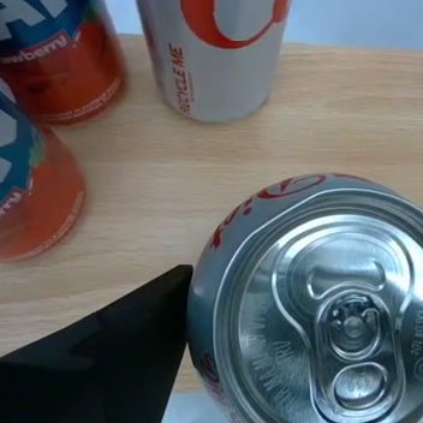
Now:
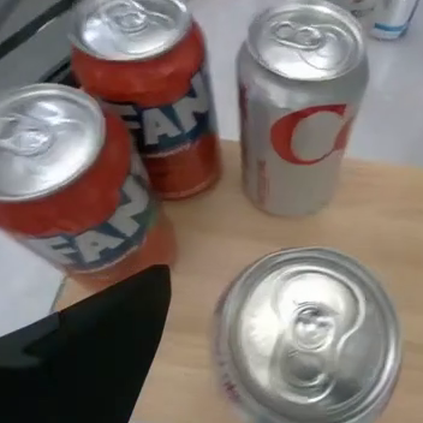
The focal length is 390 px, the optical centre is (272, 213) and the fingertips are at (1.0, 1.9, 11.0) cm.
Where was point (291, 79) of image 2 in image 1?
out of view
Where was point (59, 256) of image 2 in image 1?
out of view
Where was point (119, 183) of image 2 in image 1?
out of view
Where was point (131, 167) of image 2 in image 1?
out of view
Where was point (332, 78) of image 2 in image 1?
out of view
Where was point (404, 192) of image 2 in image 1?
[353, 77]
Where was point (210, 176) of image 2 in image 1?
[112, 84]
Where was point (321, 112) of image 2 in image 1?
out of view
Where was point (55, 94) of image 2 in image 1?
out of view
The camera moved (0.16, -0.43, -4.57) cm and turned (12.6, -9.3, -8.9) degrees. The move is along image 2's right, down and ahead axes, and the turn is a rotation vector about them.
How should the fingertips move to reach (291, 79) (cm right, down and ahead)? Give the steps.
In image 1: out of view, so can't triangulate
Depth ≈ 16.7 cm
Right of the camera = (x - centre x) · depth / focal length = (291 - 272) · 16.7 / 390 = 0.8 cm
Down from the camera = (y - centre y) · depth / focal length = (79 - 213) · 16.7 / 390 = -5.7 cm
Offset = (right, down, depth) - fingertips = (0.8, -5.7, 16.7) - (1.0, 1.9, 11.0) = (-0.2, -7.6, 5.7) cm
Between the fingers? no
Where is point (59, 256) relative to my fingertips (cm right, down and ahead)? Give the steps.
In image 1: out of view, so can't triangulate
Depth ≈ 16.8 cm
Right of the camera = (x - centre x) · depth / focal length = (59 - 272) · 16.8 / 390 = -9.2 cm
Down from the camera = (y - centre y) · depth / focal length = (256 - 213) · 16.8 / 390 = 1.9 cm
Offset = (right, down, depth) - fingertips = (-9.2, 1.9, 16.8) - (1.0, 1.9, 11.0) = (-10.2, 0.0, 5.8) cm
Between the fingers? no
